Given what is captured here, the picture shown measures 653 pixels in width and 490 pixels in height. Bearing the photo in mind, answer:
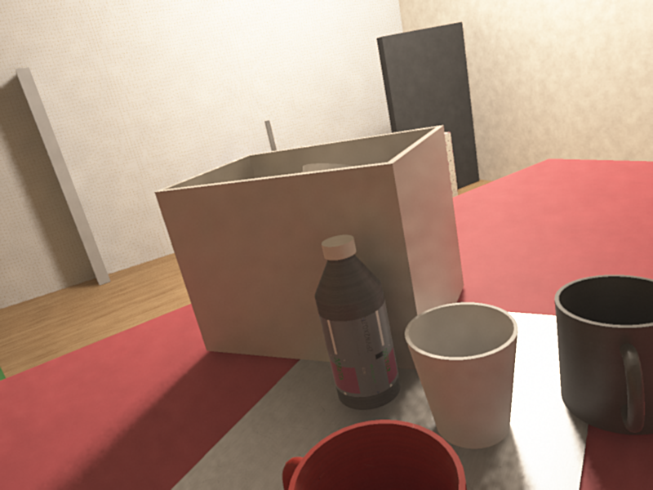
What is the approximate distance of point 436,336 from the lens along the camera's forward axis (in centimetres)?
43.3

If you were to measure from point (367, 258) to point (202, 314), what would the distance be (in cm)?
25.5

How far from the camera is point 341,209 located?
1.563ft

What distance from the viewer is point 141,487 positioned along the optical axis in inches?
17.10

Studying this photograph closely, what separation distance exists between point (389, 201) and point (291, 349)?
0.232 meters

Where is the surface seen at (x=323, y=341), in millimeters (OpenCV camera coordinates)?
(-3, 110, 551)

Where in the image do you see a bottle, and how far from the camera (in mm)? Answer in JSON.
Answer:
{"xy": [356, 328], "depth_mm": 438}

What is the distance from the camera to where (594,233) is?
0.748m

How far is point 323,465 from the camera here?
0.278 m

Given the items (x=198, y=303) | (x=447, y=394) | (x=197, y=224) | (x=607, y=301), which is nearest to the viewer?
(x=447, y=394)

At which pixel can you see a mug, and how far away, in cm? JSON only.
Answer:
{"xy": [606, 351], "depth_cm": 35.9}

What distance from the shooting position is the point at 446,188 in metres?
0.601

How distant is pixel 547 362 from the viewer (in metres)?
0.477

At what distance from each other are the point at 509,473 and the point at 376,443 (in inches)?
5.64

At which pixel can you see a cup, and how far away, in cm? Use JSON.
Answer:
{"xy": [466, 382], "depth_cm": 36.1}

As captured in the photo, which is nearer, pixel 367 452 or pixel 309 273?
pixel 367 452

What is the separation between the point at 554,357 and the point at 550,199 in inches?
21.45

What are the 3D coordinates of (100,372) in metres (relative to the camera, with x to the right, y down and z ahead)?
(-0.305, 0.173, 0.657)

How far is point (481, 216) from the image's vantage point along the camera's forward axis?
932 millimetres

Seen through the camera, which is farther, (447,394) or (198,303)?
(198,303)
